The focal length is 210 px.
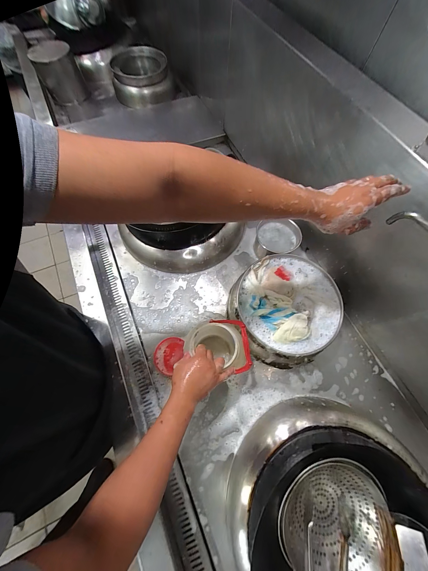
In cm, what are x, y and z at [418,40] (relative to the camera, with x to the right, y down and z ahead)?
(50.3, -60.2, 52.1)

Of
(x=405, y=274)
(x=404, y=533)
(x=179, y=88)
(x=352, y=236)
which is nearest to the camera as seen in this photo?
(x=404, y=533)

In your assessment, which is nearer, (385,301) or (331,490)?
(331,490)

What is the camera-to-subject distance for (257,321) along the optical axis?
2.179 feet

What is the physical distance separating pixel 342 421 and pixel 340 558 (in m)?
0.26

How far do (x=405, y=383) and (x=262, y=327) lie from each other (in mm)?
517

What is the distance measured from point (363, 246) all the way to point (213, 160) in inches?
23.44

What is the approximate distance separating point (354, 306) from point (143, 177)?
812 millimetres

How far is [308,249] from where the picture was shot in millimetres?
889

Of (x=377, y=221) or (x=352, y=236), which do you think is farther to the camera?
(x=352, y=236)

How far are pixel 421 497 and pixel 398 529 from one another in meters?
0.09

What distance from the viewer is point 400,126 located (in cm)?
55.4

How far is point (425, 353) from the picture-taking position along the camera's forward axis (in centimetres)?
61.3

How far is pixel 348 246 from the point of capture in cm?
69.4

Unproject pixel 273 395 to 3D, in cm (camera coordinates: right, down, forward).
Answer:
(19.9, 36.7, 70.5)

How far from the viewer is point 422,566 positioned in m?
0.41

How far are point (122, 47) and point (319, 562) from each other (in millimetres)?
2367

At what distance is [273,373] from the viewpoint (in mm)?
738

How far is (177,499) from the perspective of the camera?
60.7 cm

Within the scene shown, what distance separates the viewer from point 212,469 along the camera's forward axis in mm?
638

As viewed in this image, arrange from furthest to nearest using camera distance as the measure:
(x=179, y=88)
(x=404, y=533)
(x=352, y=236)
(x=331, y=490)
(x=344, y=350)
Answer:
(x=179, y=88)
(x=344, y=350)
(x=352, y=236)
(x=331, y=490)
(x=404, y=533)

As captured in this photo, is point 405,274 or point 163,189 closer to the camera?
point 163,189

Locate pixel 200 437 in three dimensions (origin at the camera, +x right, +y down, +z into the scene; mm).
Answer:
(-42, 471, 660)
